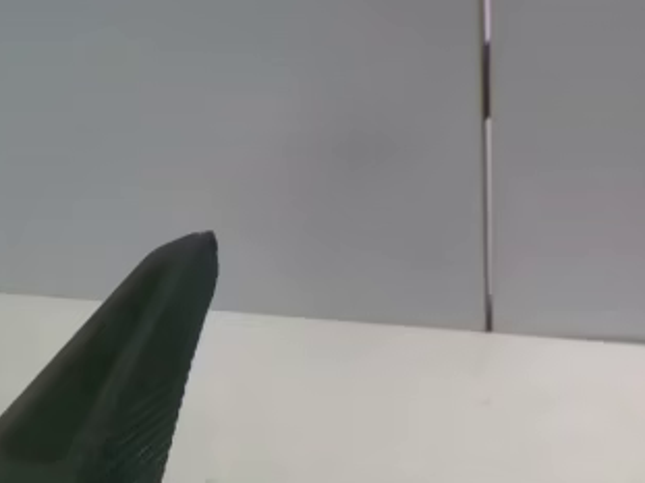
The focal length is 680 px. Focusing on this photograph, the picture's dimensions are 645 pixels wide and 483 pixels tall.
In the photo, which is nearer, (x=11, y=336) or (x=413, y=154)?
(x=413, y=154)

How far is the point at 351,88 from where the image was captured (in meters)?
0.346

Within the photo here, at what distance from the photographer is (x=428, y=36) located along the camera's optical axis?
0.314 meters

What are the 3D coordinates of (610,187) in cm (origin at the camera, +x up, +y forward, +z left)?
(2.9, 34.3, -15.2)

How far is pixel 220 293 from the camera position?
49.5cm

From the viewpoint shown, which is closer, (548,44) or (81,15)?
(548,44)

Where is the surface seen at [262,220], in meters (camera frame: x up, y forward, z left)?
(0.012, 0.431, 0.036)

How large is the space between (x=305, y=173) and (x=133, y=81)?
103 mm

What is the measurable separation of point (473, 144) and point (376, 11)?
83mm

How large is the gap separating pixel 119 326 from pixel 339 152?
289mm

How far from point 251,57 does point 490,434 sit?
0.254 m

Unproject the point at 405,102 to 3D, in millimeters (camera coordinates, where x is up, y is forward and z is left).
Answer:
(69, 343, -43)

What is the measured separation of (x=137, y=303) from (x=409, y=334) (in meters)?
0.378

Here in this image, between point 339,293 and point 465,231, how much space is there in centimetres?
10.9

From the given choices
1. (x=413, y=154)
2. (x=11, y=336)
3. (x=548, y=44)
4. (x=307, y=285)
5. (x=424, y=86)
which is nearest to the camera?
(x=548, y=44)

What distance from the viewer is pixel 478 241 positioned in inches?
15.58

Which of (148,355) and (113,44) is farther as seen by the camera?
(113,44)

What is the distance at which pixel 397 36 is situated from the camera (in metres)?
0.319

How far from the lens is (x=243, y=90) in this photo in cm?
36.6

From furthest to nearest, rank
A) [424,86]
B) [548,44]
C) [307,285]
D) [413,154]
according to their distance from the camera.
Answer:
1. [307,285]
2. [413,154]
3. [424,86]
4. [548,44]

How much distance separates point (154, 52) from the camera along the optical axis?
36.5 centimetres

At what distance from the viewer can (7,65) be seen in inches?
15.73

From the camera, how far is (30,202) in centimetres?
48.0
